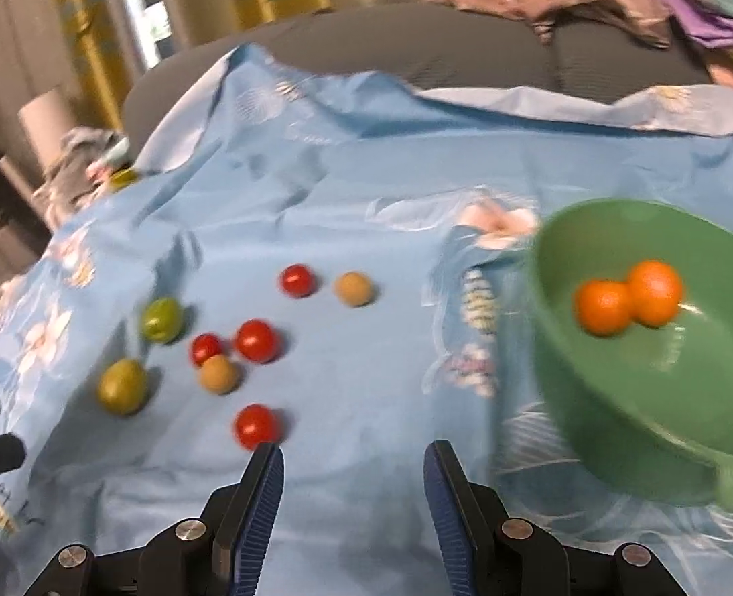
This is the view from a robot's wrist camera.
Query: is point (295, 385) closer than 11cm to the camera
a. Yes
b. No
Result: b.
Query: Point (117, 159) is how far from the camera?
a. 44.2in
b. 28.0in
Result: b.
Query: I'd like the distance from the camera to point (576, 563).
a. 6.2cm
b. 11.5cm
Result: a.
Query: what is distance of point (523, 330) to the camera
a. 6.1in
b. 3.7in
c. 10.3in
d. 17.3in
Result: c.
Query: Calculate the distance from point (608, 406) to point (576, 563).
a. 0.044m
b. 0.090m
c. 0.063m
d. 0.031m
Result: b.
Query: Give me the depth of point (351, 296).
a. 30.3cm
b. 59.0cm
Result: a.
